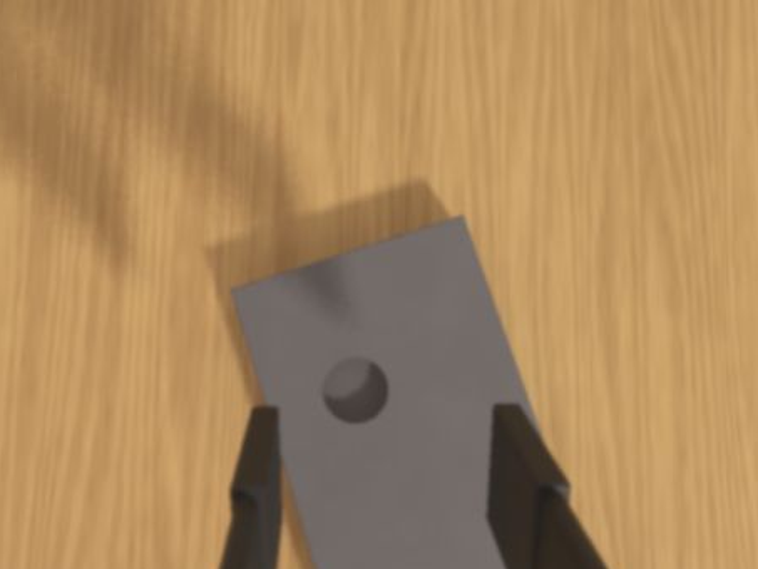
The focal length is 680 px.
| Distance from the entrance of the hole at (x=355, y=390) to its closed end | 0.6 cm |
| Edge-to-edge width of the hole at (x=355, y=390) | 1.8 cm |
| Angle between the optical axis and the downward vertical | 9° |
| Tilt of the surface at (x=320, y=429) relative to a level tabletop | 0° |
